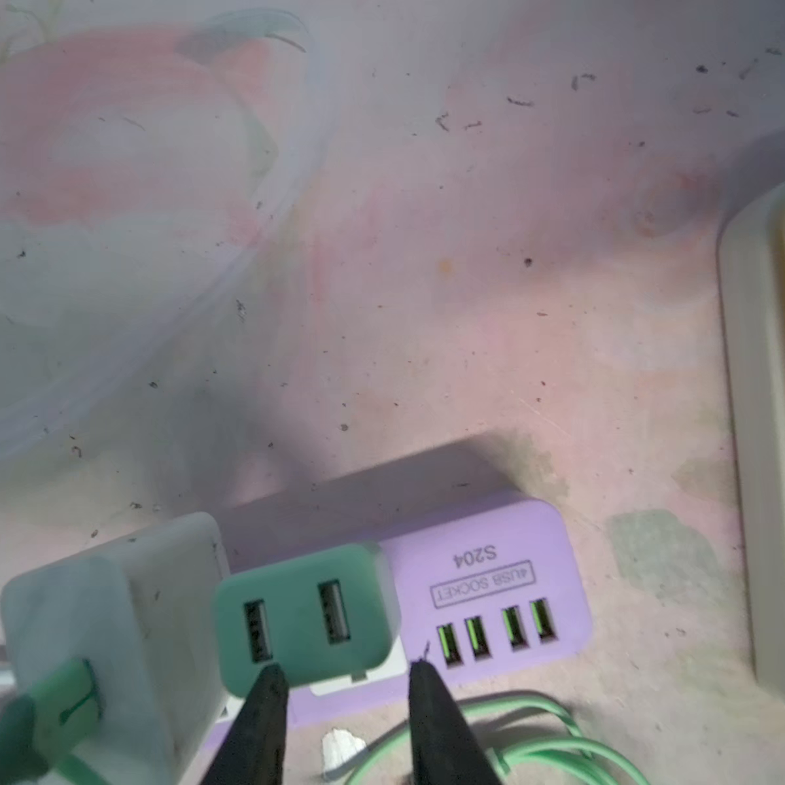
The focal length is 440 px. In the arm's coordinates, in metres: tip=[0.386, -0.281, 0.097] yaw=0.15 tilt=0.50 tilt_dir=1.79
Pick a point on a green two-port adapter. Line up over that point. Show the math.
Green two-port adapter: pixel (304, 617)
Spot straight below the gripper: (349, 650)
Gap right in the image: about -0.011 m
Gap up in the image: about 0.007 m
Image right, in the arm's axes = (cos(yaw), sin(yaw)) = (cos(0.15), sin(0.15)) = (0.989, 0.149)
Image up, in the arm's axes = (-sin(yaw), cos(yaw)) = (-0.149, 0.989)
Move = gap right * image right + gap up * image up = -0.011 * (0.989, 0.149) + 0.007 * (-0.149, 0.989) = (-0.012, 0.005) m
Goal = tip + move = (0.386, -0.281) + (-0.012, 0.005) = (0.374, -0.276) m
Length of the move = sqrt((-0.012)^2 + 0.005^2) = 0.013 m
Lined up to begin with (within 0.02 m)? 0.013 < 0.02, so yes
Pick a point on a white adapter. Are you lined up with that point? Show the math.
White adapter: pixel (121, 632)
Spot straight below the gripper: (349, 650)
Gap right in the image: about -0.049 m
Gap up in the image: about 0.007 m
Image right, in the arm's axes = (cos(yaw), sin(yaw)) = (cos(0.15), sin(0.15)) = (0.989, 0.149)
Image up, in the arm's axes = (-sin(yaw), cos(yaw)) = (-0.149, 0.989)
Move = gap right * image right + gap up * image up = -0.049 * (0.989, 0.149) + 0.007 * (-0.149, 0.989) = (-0.050, 0.000) m
Goal = tip + move = (0.386, -0.281) + (-0.050, 0.000) = (0.336, -0.281) m
Length of the move = sqrt((-0.050)^2 + 0.000^2) = 0.050 m
Lined up (within 0.02 m)? 0.050 >= 0.02, so no
